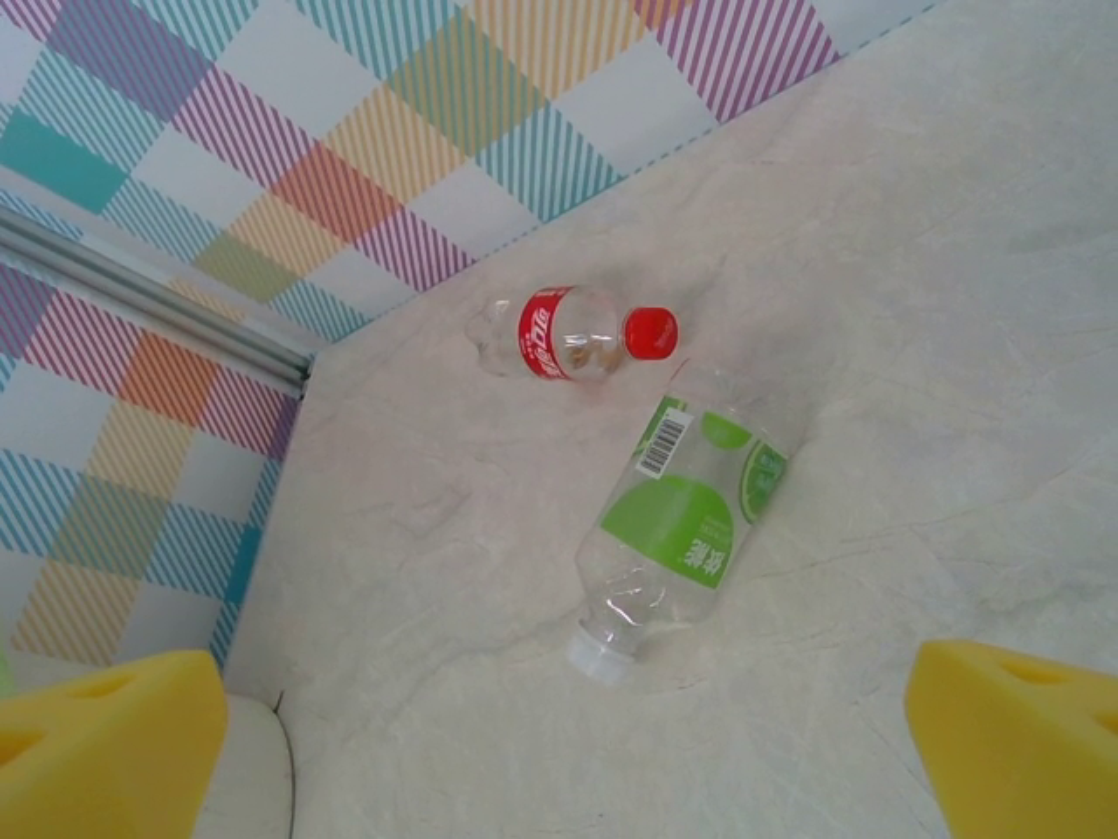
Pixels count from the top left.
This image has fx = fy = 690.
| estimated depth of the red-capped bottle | 41.5 cm. |
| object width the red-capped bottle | 5.7 cm. |
